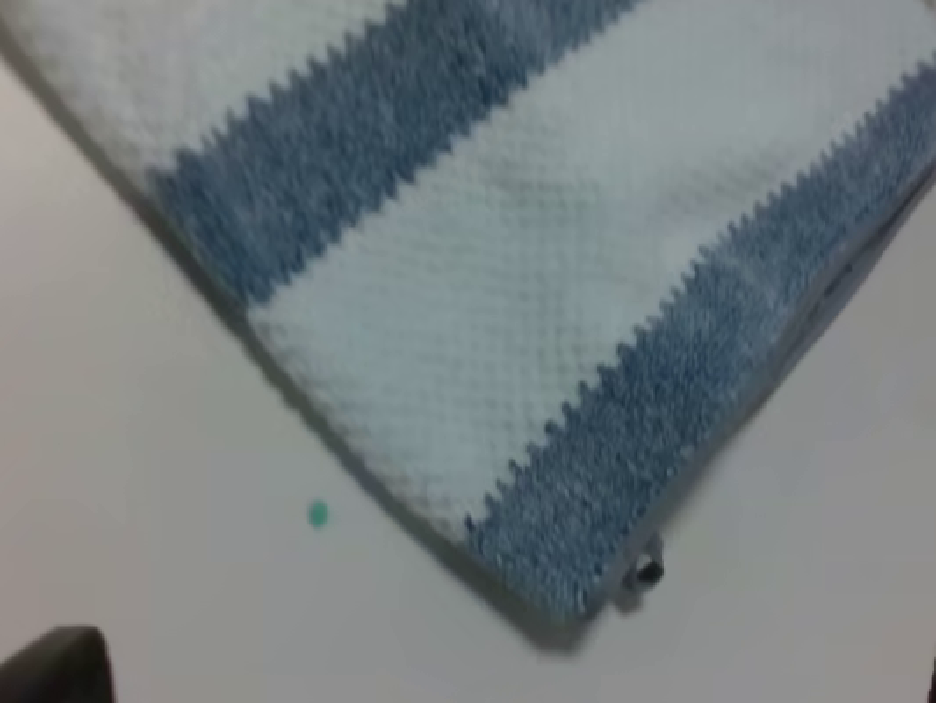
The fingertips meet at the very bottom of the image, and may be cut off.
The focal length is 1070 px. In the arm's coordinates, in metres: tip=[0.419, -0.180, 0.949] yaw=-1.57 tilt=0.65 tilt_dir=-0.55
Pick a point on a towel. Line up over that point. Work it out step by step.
Towel: pixel (532, 238)
Going straight down, the gripper lands at: (213, 624)
Gap right in the picture ~ 0.094 m
Gap up in the picture ~ 0.121 m
Picture right, in the arm's axes = (cos(yaw), sin(yaw)) = (cos(-1.57), sin(-1.57)) = (0.001, -1.000)
Picture up, in the arm's axes = (-sin(yaw), cos(yaw)) = (1.000, 0.001)
Move = gap right * picture right + gap up * picture up = 0.094 * (0.001, -1.000) + 0.121 * (1.000, 0.001) = (0.121, -0.094) m
New position = tip + move = (0.419, -0.180) + (0.121, -0.094) = (0.540, -0.274) m
Distance to move = sqrt(0.121**2 + (-0.094)**2) = 0.153 m
Lined up already (within 0.02 m)? 0.153 >= 0.02, so no
